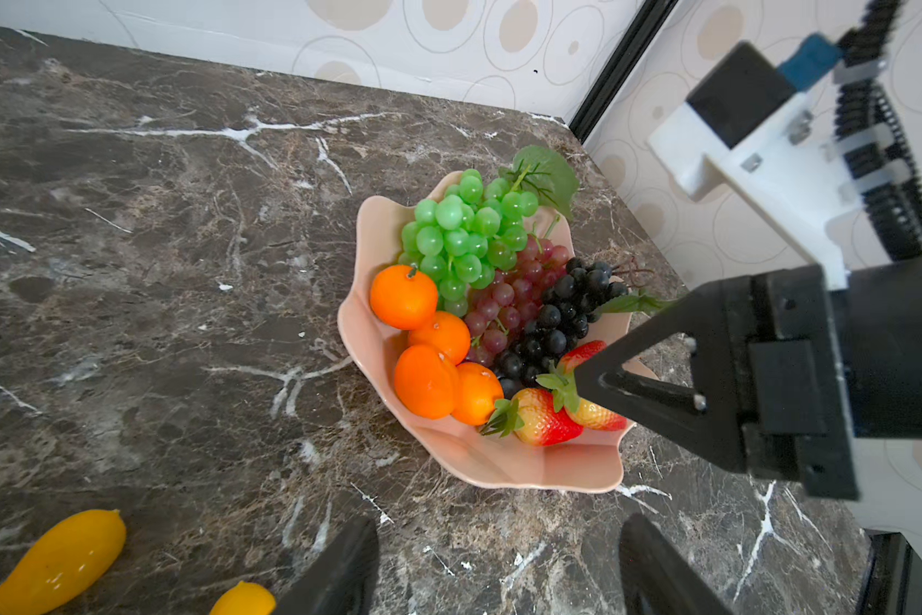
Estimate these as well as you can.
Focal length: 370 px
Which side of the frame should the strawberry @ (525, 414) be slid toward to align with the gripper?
left

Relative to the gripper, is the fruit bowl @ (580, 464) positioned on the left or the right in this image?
right

